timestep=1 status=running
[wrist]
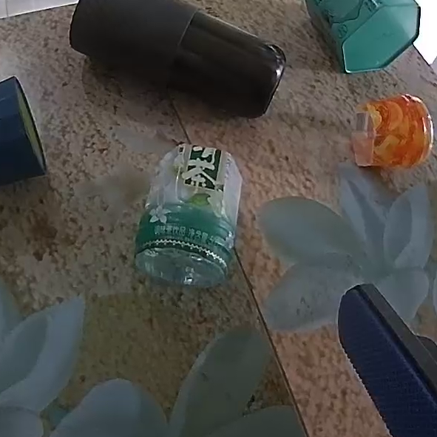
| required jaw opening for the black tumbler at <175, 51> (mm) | 76 |
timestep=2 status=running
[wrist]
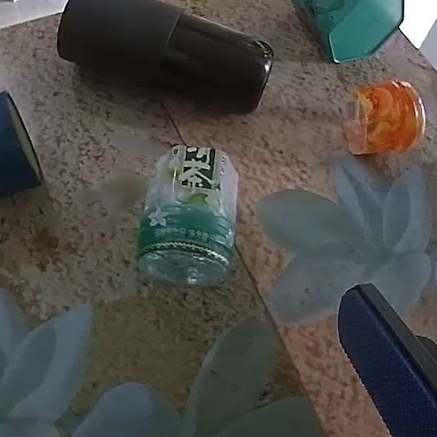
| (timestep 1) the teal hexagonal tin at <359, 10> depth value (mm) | 383 |
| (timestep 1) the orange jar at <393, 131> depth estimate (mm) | 341 |
